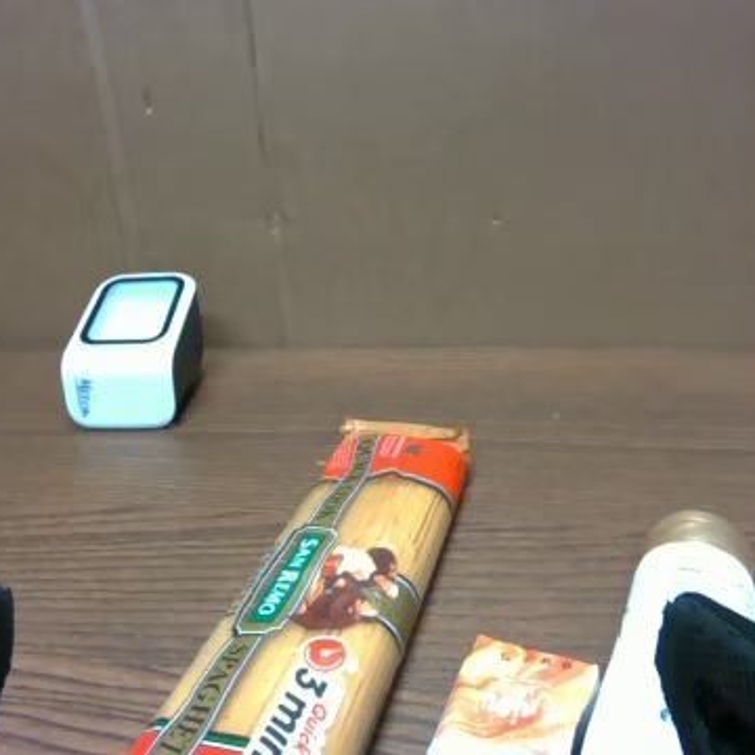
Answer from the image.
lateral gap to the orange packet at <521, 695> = right by 7.0 cm
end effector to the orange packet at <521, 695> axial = 11.3 cm
